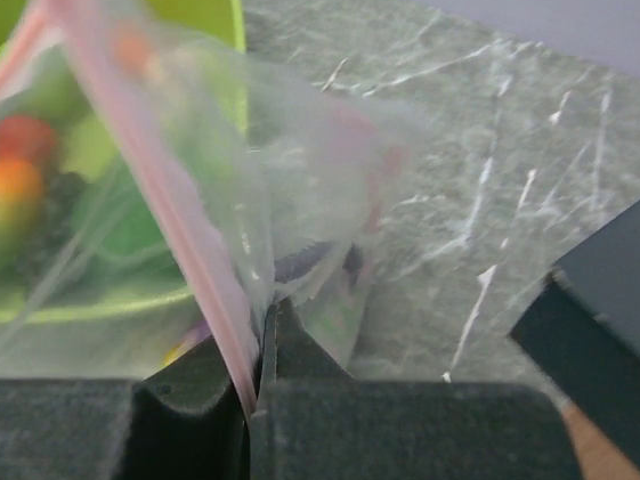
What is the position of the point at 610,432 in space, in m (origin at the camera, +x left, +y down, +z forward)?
(-0.078, 0.052, 0.138)

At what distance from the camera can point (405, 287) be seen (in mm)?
429

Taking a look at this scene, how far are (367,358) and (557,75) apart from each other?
0.364 m

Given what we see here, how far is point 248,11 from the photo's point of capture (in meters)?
0.568

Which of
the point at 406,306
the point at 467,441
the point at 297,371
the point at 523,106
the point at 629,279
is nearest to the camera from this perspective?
the point at 467,441

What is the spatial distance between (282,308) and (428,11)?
1.775 ft

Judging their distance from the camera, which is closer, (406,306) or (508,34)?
(406,306)

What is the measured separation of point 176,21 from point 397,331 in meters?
0.389

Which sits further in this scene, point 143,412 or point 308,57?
point 308,57

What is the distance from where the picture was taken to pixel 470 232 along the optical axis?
1.486 feet

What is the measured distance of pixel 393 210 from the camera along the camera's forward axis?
461 millimetres

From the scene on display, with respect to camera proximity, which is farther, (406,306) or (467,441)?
(406,306)

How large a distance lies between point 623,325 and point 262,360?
82 mm

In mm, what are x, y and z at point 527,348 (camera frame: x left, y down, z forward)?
(-61, 32, 151)

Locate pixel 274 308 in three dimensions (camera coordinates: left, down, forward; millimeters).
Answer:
(12, 17, 124)

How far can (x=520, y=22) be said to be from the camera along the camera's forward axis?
1.790 ft

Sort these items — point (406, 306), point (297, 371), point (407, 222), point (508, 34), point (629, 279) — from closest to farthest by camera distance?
point (297, 371) → point (629, 279) → point (406, 306) → point (407, 222) → point (508, 34)

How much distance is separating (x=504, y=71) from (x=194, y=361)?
53.5 cm

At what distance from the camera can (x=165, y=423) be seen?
4.1 centimetres

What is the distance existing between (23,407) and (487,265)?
0.440m

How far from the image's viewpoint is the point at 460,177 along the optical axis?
47.7cm

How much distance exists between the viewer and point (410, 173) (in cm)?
47.2

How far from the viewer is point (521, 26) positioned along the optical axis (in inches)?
21.62
